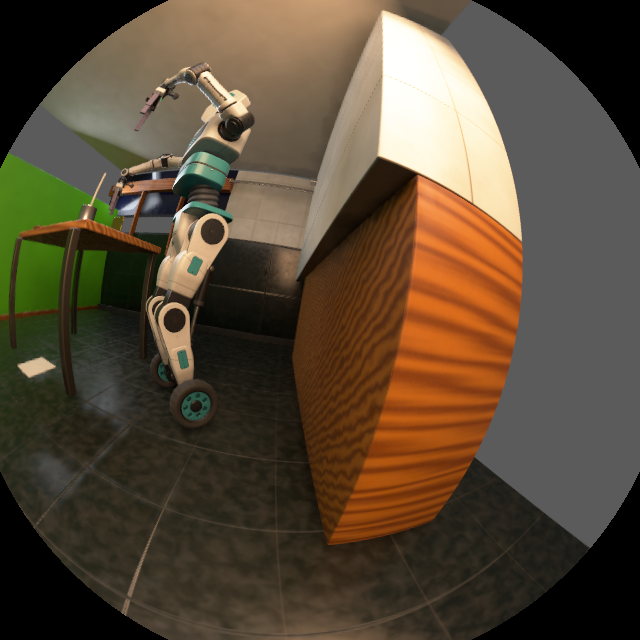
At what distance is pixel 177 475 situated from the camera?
41.9 cm

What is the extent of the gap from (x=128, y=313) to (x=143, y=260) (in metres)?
0.78

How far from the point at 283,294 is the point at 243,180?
170.4 cm

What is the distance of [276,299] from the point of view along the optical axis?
2575 millimetres

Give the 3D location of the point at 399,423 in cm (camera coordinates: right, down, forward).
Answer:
(12.4, 16.2, 29.1)

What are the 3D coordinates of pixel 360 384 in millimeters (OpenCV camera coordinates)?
(75, 120, 379)

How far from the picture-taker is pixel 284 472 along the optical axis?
0.58 metres

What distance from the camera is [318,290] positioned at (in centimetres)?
107.3

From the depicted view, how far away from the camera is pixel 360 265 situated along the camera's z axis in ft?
1.60

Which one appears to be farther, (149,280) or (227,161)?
(149,280)

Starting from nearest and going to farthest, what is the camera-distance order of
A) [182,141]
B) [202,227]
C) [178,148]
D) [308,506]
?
[308,506] → [202,227] → [182,141] → [178,148]

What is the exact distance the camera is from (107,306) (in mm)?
2067

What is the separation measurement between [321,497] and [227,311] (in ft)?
7.95

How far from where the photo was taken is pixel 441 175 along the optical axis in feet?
0.87

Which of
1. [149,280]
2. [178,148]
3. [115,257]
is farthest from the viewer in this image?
[115,257]

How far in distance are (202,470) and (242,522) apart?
227 mm

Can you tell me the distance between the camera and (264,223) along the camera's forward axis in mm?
2460

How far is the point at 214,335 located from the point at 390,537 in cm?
251.4

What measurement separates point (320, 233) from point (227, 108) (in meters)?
0.64

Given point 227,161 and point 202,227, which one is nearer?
point 202,227

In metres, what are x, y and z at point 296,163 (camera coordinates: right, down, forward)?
(-0.310, -2.064, 2.278)

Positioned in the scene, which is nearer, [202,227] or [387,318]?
[387,318]

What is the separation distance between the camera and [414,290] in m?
0.27
